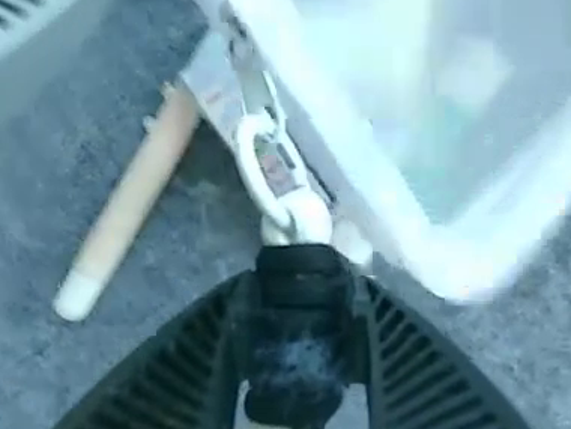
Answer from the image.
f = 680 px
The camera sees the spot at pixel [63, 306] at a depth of 0.23 m.
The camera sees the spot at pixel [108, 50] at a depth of 0.23 m.
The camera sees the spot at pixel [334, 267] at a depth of 0.12 m.
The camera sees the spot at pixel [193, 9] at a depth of 0.23 m.
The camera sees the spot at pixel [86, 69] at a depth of 0.23 m.
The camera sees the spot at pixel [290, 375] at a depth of 0.12 m.
